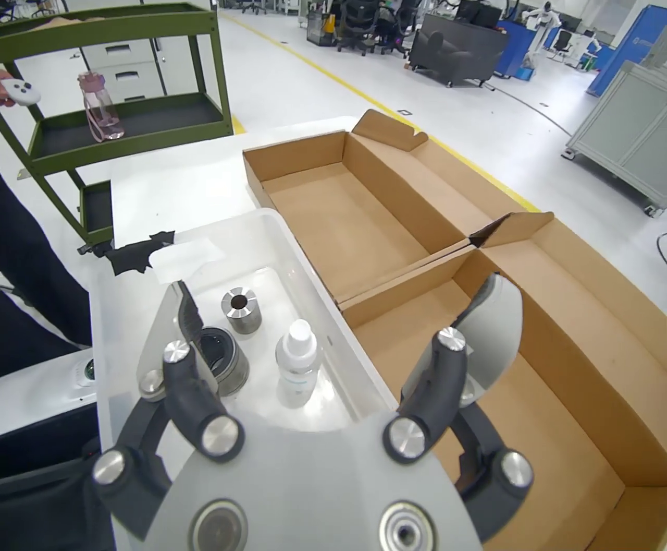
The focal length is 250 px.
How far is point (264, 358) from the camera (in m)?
0.290
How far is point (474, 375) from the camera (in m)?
0.084
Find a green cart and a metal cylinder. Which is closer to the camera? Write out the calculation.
Green cart: pixel (167, 136), depth ≈ 86.8 cm
Metal cylinder: pixel (241, 310), depth ≈ 27.0 cm
Compare the depths: 27.0 < 86.8
Closer: metal cylinder
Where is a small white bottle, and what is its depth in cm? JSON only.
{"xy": [297, 360], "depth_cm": 18.4}
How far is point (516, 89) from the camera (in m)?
3.159
